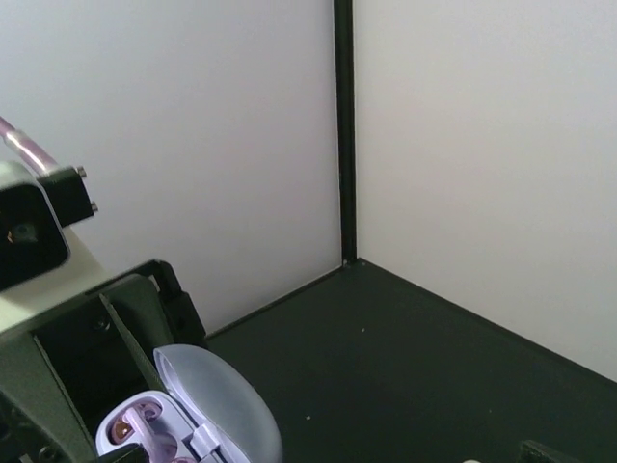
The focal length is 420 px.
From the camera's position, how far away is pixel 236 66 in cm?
76.2

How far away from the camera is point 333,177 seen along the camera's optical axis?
1.011 m

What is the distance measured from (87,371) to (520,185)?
0.706 meters

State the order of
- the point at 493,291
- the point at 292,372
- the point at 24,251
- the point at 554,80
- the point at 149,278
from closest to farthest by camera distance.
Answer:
the point at 24,251
the point at 149,278
the point at 554,80
the point at 292,372
the point at 493,291

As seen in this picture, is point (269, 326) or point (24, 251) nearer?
point (24, 251)

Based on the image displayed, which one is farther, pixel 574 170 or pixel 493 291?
pixel 493 291

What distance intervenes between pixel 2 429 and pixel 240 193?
0.706 metres

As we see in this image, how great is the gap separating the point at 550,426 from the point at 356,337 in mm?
347

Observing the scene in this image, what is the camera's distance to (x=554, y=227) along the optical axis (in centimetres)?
67.5

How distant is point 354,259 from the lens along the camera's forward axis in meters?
1.111

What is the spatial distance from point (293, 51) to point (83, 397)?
0.787 meters

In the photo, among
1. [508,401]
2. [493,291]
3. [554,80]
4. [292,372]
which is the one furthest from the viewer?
[493,291]

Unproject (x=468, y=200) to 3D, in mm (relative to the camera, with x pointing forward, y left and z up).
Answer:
(786, -304, 60)

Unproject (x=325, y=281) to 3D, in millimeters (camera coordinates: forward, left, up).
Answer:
(989, -41, -118)

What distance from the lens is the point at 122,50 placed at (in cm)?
63.8

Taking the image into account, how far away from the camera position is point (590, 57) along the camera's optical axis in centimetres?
55.9

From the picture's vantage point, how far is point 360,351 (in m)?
0.770

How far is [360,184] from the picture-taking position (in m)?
1.010

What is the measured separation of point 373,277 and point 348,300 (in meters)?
0.112

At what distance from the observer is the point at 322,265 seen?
3.554ft

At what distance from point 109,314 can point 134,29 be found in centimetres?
60.6

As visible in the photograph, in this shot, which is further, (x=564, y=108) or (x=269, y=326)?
(x=269, y=326)

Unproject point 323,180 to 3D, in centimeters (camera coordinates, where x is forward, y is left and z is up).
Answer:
(99.2, -3.6, 12.0)
